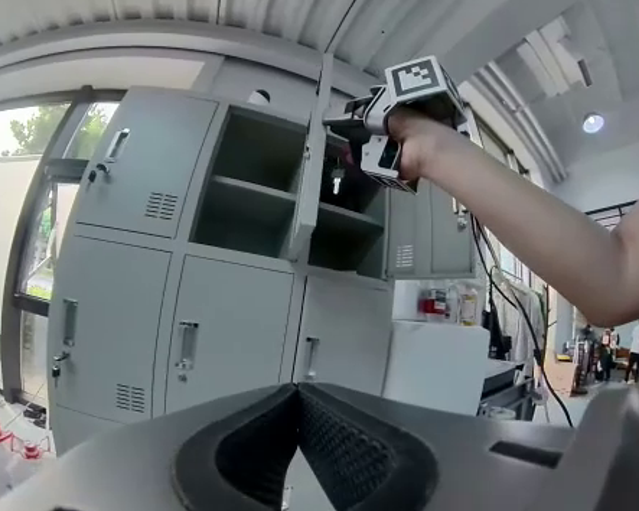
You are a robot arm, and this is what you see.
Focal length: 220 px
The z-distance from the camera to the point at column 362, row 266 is 81.6 centimeters.
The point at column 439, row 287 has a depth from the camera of 78.5 centimeters.
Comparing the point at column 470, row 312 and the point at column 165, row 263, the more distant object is the point at column 470, row 312.
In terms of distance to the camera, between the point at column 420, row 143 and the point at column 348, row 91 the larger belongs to the point at column 348, row 91.
